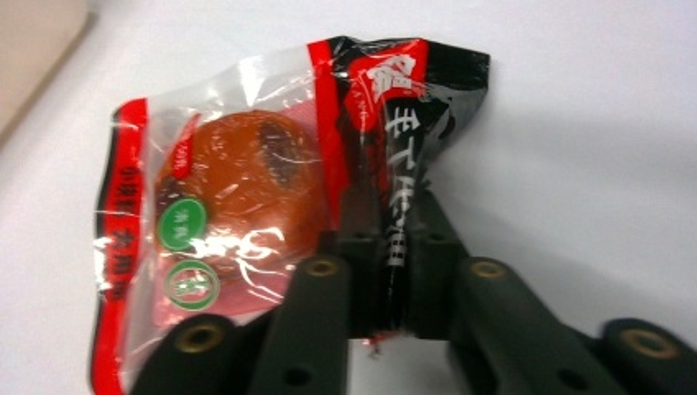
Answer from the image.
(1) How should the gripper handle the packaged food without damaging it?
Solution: Grip the loose wrapper gently and avoid squeezing the food inside.
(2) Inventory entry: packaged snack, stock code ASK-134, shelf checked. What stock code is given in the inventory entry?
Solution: ASK-134
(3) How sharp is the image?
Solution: Somewhat soft and slightly blurry.
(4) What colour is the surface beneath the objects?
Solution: The surface is white, with a slightly greyish tint in places.
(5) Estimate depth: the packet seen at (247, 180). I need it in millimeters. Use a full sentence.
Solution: The packet seen at (247, 180) has a depth from the camera of 117 mm.
